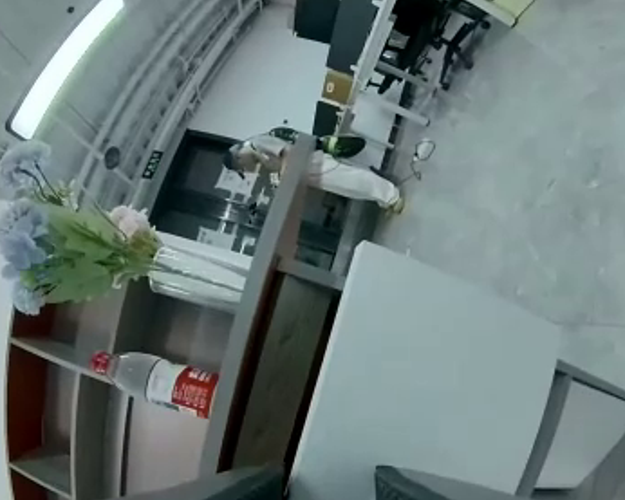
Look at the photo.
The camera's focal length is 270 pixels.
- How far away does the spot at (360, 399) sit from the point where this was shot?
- approx. 0.09 meters
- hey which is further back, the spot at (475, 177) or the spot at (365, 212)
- the spot at (365, 212)
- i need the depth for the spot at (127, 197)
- approx. 2.89 meters
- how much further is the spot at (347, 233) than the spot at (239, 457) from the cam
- approx. 3.17 meters
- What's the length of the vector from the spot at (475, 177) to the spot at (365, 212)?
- approx. 1.99 meters
